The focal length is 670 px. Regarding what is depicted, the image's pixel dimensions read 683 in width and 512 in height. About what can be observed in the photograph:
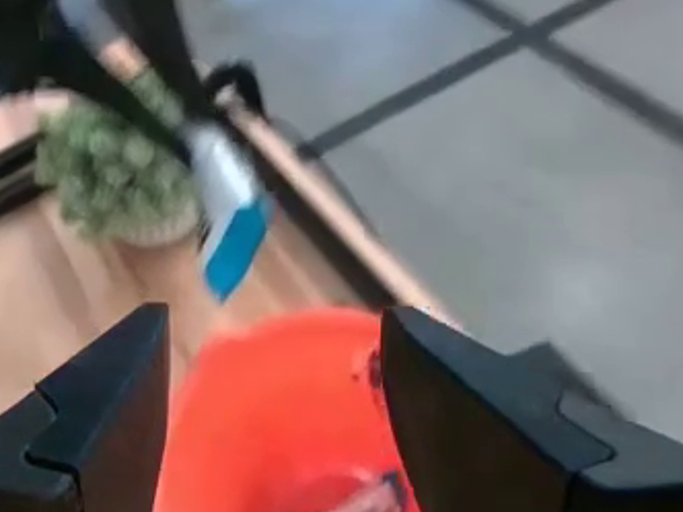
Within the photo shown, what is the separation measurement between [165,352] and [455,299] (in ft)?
4.672

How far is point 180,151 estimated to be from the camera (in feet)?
0.742

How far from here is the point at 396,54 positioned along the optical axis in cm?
201.3

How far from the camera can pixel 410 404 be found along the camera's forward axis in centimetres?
9.6

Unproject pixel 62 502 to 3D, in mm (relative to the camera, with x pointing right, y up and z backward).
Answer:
(-24, -21, -55)

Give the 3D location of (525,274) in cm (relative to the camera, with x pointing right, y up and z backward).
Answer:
(38.2, -3.7, -151.5)

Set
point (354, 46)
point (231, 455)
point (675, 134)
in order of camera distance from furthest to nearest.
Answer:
point (354, 46), point (675, 134), point (231, 455)

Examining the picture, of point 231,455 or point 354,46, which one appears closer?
point 231,455

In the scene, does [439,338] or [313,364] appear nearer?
[439,338]

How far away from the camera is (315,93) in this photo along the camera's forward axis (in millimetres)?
1948

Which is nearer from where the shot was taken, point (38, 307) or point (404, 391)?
point (404, 391)

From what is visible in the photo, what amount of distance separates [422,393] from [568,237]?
154.8 centimetres

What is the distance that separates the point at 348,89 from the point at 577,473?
1.945 meters

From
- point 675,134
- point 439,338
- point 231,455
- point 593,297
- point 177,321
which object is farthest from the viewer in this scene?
point 675,134

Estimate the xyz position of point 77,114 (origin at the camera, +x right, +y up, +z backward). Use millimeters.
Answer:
(-205, 111, -493)

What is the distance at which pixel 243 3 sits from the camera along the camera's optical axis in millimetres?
2281

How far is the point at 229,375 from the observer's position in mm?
370

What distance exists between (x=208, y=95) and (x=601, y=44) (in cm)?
192.8

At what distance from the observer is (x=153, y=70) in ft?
0.715

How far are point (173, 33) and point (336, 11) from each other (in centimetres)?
210.1

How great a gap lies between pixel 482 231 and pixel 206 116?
4.627ft

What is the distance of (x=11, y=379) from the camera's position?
515 millimetres

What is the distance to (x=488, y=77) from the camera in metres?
1.902
